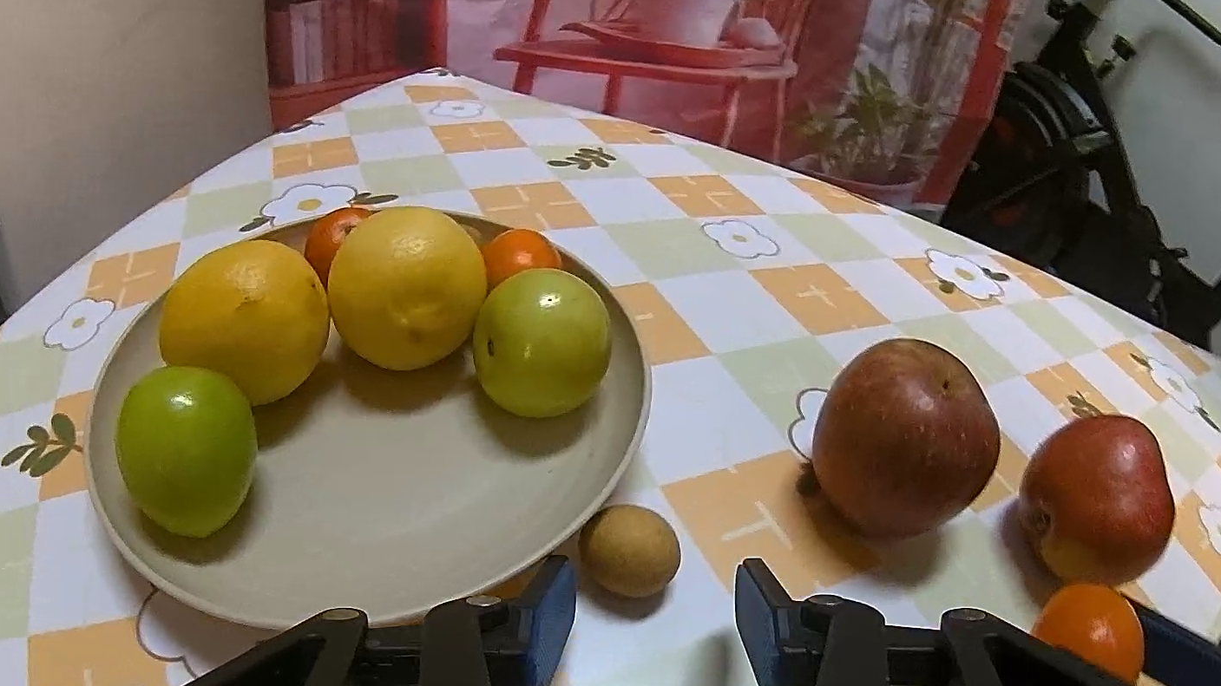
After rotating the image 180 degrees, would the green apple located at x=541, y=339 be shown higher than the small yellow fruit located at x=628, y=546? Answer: no
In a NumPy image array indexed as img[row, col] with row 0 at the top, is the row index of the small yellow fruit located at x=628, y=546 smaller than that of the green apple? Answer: no
